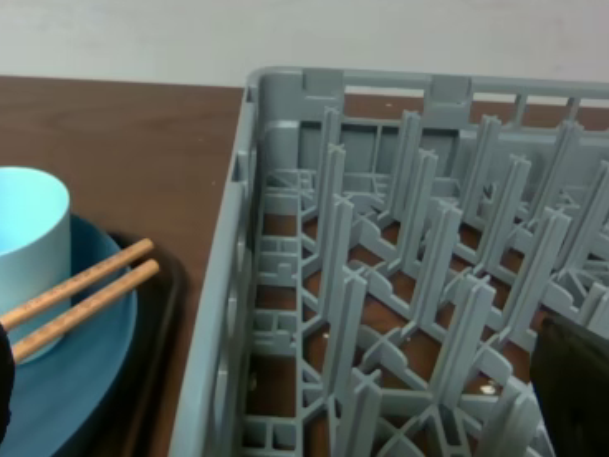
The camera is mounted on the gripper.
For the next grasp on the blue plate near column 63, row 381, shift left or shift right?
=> left
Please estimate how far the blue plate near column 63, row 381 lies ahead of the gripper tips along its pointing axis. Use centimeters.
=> 13
